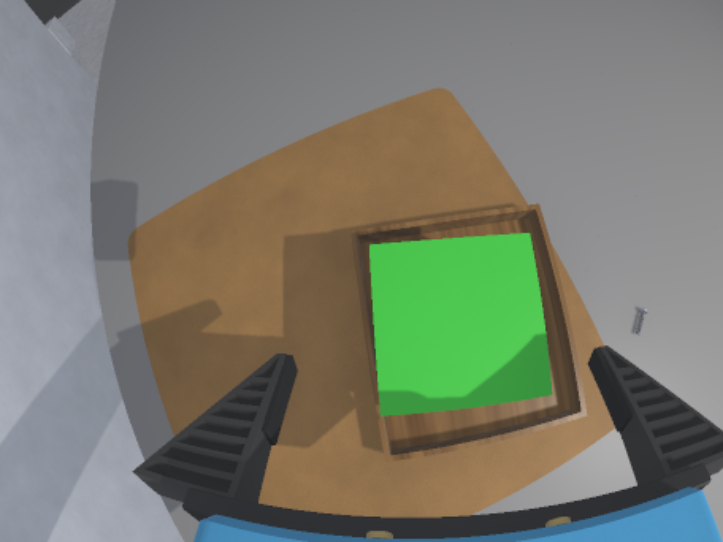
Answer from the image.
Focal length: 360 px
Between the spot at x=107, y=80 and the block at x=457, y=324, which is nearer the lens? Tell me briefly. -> Closer: the block at x=457, y=324
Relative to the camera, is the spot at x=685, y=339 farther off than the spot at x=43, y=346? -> No
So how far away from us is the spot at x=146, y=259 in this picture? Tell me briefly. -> 8.7 in from the camera.
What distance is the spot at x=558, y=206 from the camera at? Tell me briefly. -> Depth: 7.7 in.
